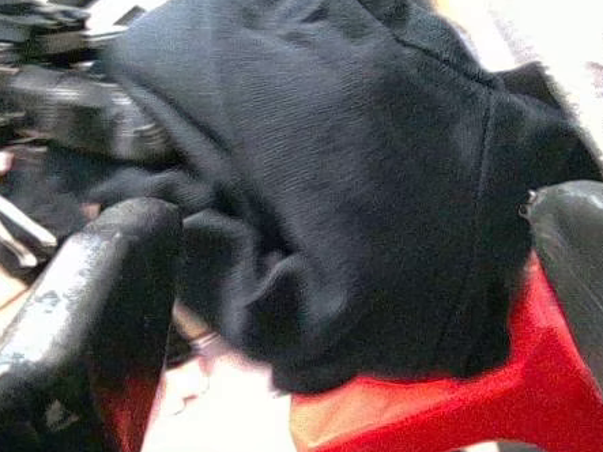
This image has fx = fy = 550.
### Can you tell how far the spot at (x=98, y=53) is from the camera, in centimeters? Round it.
Around 21 cm.

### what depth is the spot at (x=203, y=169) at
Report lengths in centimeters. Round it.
Around 17 cm.

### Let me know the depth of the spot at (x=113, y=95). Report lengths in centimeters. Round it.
Around 19 cm.

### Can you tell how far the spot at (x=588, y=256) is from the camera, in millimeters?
Around 82 mm.

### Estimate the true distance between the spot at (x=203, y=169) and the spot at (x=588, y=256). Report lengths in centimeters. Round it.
Around 12 cm.

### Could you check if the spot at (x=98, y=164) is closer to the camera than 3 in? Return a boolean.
False

